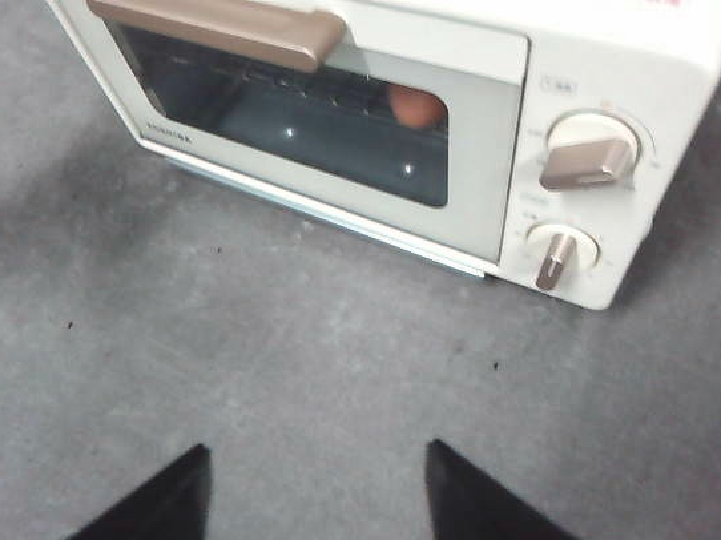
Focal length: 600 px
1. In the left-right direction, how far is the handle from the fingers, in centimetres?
left by 1.5 cm
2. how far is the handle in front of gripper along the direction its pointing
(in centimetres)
roughly 17.7 cm
